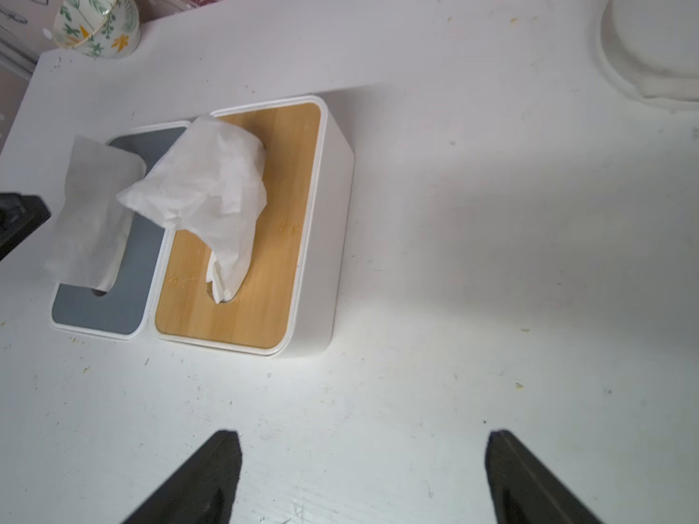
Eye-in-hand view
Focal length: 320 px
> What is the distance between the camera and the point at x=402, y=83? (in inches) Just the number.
11.4
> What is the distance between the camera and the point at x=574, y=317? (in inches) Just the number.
7.8
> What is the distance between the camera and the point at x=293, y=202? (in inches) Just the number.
8.7
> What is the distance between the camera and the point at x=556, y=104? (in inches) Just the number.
9.3
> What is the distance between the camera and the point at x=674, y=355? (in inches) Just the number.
7.0
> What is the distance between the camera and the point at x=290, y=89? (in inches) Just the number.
13.2
